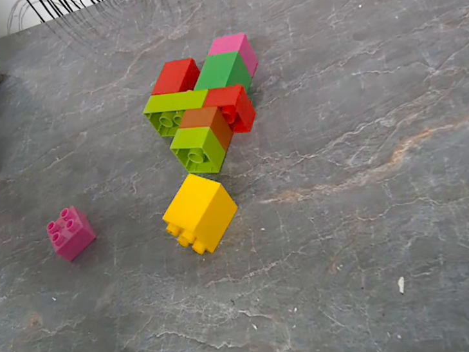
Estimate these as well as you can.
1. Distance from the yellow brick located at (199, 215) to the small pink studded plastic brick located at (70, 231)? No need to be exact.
14 centimeters
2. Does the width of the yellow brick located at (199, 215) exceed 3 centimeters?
Yep
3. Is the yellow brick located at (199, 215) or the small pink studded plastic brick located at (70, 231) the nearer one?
The yellow brick
